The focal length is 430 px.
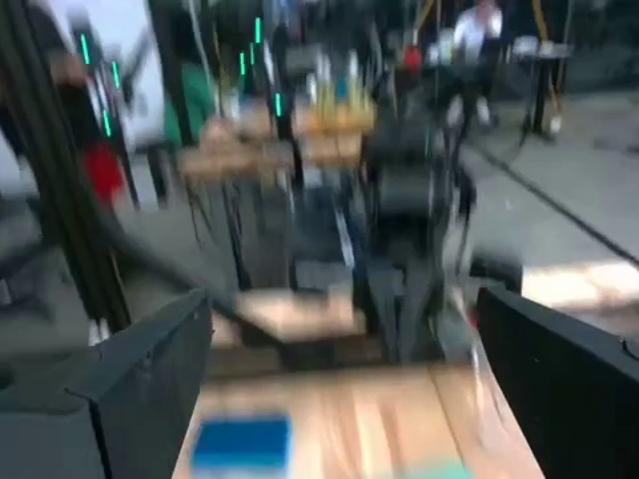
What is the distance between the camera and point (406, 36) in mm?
3665

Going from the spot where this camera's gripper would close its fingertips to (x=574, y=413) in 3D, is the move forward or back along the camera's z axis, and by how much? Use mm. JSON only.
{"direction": "back", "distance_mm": 35}

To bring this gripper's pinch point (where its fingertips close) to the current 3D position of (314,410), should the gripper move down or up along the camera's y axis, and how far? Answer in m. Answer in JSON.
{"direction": "down", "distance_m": 0.183}

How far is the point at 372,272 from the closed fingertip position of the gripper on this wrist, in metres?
0.248

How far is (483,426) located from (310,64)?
1.475m

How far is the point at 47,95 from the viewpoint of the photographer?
1.318 ft

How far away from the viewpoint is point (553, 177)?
3157mm

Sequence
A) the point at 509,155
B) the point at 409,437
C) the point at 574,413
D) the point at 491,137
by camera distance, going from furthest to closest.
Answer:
the point at 491,137, the point at 509,155, the point at 409,437, the point at 574,413

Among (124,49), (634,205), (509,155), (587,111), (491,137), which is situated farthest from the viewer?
(587,111)

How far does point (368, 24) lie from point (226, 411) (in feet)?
11.057

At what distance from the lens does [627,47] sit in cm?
410.7

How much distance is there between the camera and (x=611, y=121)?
13.830ft

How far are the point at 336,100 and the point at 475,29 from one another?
2832 mm

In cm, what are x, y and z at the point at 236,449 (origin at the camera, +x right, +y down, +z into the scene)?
(-8.9, 22.5, 46.2)

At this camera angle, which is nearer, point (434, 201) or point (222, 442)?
point (434, 201)

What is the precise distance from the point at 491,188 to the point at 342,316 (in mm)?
2756

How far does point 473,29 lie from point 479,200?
182.8 centimetres

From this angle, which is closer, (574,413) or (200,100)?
(574,413)

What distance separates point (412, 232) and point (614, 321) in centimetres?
41.5

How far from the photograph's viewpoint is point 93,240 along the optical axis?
0.469 metres

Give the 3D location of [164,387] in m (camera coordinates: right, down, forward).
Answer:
(-0.028, 0.027, 0.078)

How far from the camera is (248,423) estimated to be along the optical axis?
1.619 feet

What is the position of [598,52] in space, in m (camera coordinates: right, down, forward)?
(2.676, -1.794, 4.126)

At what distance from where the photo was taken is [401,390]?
52.3 cm

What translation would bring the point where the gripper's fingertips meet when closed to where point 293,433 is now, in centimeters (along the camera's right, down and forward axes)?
(-3.9, 19.9, 37.4)

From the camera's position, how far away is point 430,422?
479mm

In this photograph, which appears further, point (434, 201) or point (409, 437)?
point (409, 437)
